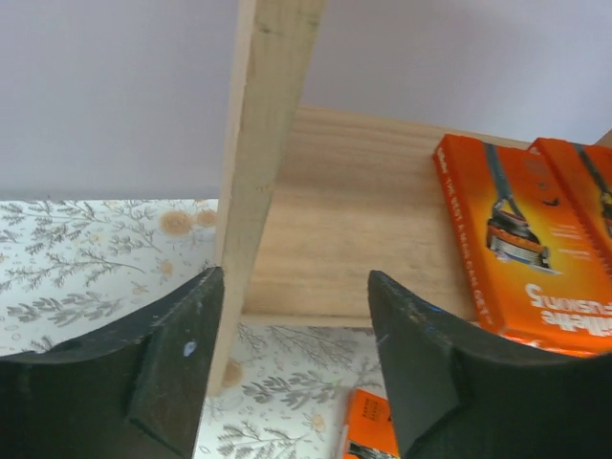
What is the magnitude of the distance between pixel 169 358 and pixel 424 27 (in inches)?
15.97

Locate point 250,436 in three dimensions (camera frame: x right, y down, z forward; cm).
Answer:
(-4.7, 19.9, 36.5)

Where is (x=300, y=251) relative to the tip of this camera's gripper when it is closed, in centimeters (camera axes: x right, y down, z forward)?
(0.3, -0.6, 9.2)

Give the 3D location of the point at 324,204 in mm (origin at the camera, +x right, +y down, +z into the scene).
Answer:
(19, -21, 269)

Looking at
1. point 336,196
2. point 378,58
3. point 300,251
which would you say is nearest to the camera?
point 300,251

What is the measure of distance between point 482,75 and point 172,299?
473 millimetres

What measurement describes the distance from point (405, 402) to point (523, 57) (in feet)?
1.58

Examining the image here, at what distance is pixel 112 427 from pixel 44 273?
0.42 m

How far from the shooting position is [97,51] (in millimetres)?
337

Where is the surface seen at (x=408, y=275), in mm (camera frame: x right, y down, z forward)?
(74, 29, 250)

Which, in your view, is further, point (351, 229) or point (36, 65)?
point (36, 65)

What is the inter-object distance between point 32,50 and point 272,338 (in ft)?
1.18

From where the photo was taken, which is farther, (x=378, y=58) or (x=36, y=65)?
(x=378, y=58)

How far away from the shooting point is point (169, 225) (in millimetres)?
480

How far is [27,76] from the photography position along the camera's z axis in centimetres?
34.4

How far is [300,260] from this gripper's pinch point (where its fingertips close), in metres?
0.09

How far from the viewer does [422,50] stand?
40.0 centimetres

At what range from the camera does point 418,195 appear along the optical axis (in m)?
0.30

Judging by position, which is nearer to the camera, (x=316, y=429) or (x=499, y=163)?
(x=499, y=163)

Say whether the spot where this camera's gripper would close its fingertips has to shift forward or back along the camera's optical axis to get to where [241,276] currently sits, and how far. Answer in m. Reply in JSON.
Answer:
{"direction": "forward", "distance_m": 0.020}

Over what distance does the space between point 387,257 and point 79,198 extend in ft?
1.37

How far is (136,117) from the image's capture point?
1.321 feet

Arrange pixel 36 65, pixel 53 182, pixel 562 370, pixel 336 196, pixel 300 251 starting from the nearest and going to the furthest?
pixel 562 370 → pixel 300 251 → pixel 336 196 → pixel 36 65 → pixel 53 182

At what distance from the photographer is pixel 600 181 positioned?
33.0 centimetres

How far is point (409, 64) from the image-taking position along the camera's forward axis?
41.2cm

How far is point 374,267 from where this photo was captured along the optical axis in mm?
247

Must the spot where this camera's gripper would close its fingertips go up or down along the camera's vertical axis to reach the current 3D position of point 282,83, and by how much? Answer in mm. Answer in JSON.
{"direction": "up", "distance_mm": 55}
